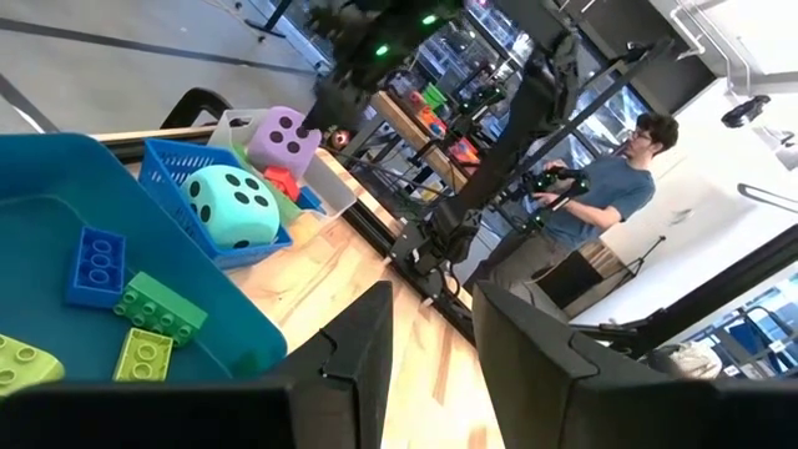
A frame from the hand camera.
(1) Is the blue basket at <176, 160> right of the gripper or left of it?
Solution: Left
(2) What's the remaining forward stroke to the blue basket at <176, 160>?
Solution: 343 millimeters
